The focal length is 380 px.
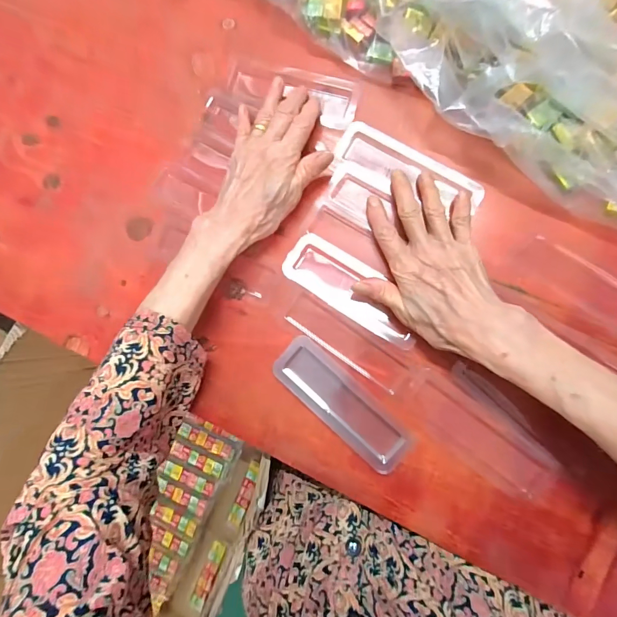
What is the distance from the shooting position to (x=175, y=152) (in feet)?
1.283

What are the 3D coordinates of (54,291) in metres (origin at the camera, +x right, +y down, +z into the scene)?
(-0.272, -0.019, 0.403)

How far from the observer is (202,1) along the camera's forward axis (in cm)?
40.4

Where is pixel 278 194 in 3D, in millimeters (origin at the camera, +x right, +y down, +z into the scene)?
(-26, -100, 330)

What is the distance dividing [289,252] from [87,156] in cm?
25.2

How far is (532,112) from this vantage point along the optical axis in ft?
1.066

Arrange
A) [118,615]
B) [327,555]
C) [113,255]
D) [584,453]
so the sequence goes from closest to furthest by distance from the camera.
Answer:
[118,615] → [584,453] → [327,555] → [113,255]

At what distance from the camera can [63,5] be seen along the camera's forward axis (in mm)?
424

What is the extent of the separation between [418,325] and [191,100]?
1.075 ft

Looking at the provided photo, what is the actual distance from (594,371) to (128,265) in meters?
0.411

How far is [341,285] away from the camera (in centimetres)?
35.8

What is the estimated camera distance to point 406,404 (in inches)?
13.28

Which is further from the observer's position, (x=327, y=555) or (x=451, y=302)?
(x=327, y=555)

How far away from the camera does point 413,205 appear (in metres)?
0.321

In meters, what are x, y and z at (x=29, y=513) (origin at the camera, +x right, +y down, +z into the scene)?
(-0.175, 0.128, 0.236)

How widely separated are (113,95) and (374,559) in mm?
534

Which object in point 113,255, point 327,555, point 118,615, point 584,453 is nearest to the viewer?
point 118,615

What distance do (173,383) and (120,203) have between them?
211mm

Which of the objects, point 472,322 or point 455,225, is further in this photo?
point 455,225

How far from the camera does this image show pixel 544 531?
31.6 centimetres

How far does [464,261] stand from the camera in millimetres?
305

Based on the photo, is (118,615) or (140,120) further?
(140,120)

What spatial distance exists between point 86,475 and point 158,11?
465 mm
